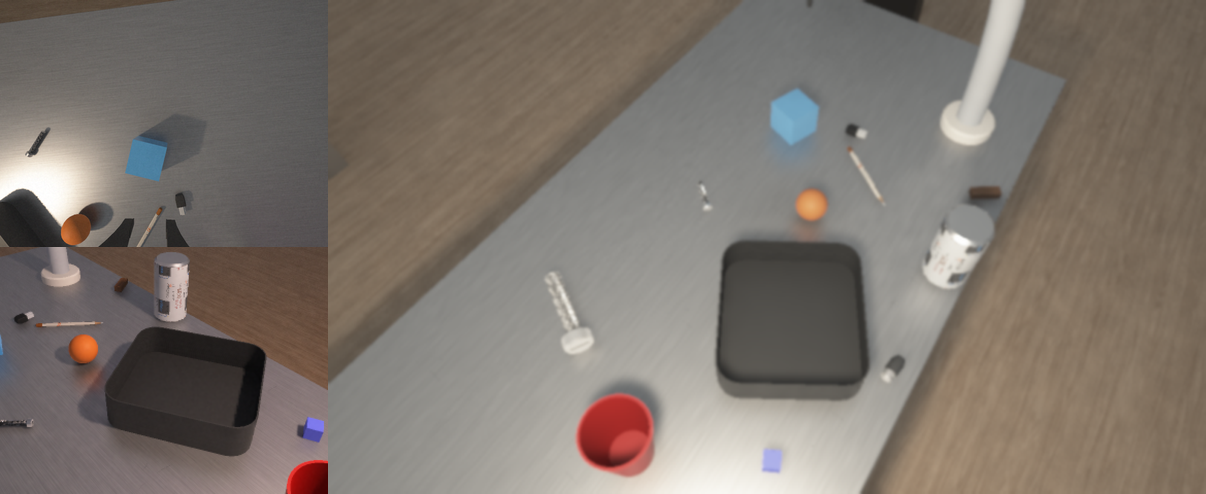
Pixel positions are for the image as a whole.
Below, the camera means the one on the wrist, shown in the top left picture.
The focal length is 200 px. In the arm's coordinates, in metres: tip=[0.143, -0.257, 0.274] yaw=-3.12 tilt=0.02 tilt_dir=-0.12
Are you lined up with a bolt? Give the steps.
Bolt: at (34, 144)
Spot straight below the gripper: (161, 162)
Gap right in the picture ≈ -0.235 m
Gap up in the picture ≈ 0.013 m
Picture right, in the arm's axes = (cos(yaw), sin(yaw)) = (cos(-3.12), sin(-3.12)) = (-1.000, -0.022)
Picture up, in the arm's axes = (-sin(yaw), cos(yaw)) = (0.022, -1.000)
Move = gap right × picture right + gap up × picture up = -0.235 × (-1.000, -0.022) + 0.013 × (0.022, -1.000) = (0.235, -0.008) m
Goal = tip + move = (0.143, -0.257) + (0.235, -0.008) = (0.378, -0.265) m
Length of the move = √(0.235² + (-0.008)²) = 0.235 m
Lined up (within 0.02 m)? 0.235 ≥ 0.02, so no
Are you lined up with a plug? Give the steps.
Plug: at (181, 204)
Spot straight below the gripper: (161, 162)
Gap right in the picture ≈ 0.036 m
Gap up in the picture ≈ -0.084 m
Picture right, in the arm's axes = (cos(yaw), sin(yaw)) = (cos(-3.12), sin(-3.12)) = (-1.000, -0.022)
Picture up, in the arm's axes = (-sin(yaw), cos(yaw)) = (0.022, -1.000)
Move = gap right × picture right + gap up × picture up = 0.036 × (-1.000, -0.022) + (-0.084) × (0.022, -1.000) = (-0.038, 0.083) m
Goal = tip + move = (0.143, -0.257) + (-0.038, 0.083) = (0.105, -0.174) m
Length of the move = √((-0.038)² + 0.083²) = 0.091 m
Lined up (within 0.02 m)? 0.091 ≥ 0.02, so no
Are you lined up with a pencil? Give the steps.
Pencil: at (150, 227)
Spot straight below the gripper: (161, 162)
Gap right in the picture ≈ -0.019 m
Gap up in the picture ≈ -0.133 m
Picture right, in the arm's axes = (cos(yaw), sin(yaw)) = (cos(-3.12), sin(-3.12)) = (-1.000, -0.022)
Picture up, in the arm's axes = (-sin(yaw), cos(yaw)) = (0.022, -1.000)
Move = gap right × picture right + gap up × picture up = -0.019 × (-1.000, -0.022) + (-0.133) × (0.022, -1.000) = (0.016, 0.133) m
Goal = tip + move = (0.143, -0.257) + (0.016, 0.133) = (0.159, -0.124) m
Length of the move = √(0.016² + 0.133²) = 0.134 m
Lined up (within 0.02 m)? 0.134 ≥ 0.02, so no
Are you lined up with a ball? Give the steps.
Ball: at (76, 229)
Spot straight below the gripper: (161, 162)
Gap right in the picture ≈ -0.141 m
Gap up in the picture ≈ -0.120 m
Picture right, in the arm's axes = (cos(yaw), sin(yaw)) = (cos(-3.12), sin(-3.12)) = (-1.000, -0.022)
Picture up, in the arm's axes = (-sin(yaw), cos(yaw)) = (0.022, -1.000)
Move = gap right × picture right + gap up × picture up = -0.141 × (-1.000, -0.022) + (-0.120) × (0.022, -1.000) = (0.138, 0.123) m
Goal = tip + move = (0.143, -0.257) + (0.138, 0.123) = (0.281, -0.134) m
Length of the move = √(0.138² + 0.123²) = 0.185 m
Lined up (within 0.02 m)? 0.185 ≥ 0.02, so no
